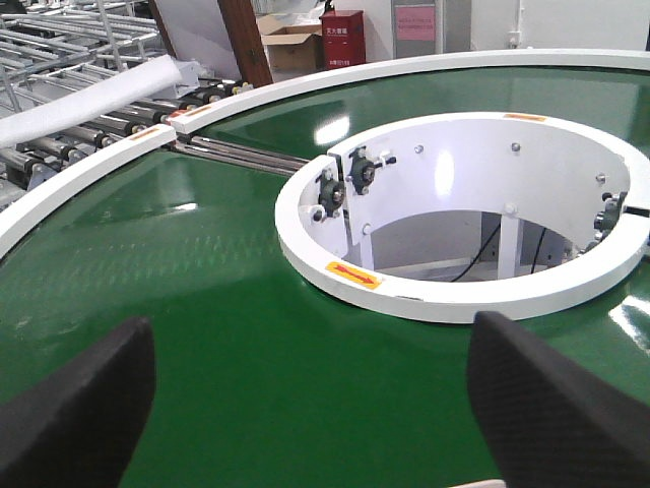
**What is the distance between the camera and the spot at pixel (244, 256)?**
Around 79.1 centimeters.

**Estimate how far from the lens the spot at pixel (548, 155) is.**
Around 98.3 centimeters.

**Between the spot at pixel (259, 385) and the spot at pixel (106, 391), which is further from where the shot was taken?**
The spot at pixel (259, 385).

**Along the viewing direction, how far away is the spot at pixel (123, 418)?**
Around 10.1 centimeters.

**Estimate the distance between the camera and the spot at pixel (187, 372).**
Around 59.8 centimeters.

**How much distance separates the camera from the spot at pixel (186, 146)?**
Around 125.6 centimeters.

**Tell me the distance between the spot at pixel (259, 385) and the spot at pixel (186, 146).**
Around 82.5 centimeters.

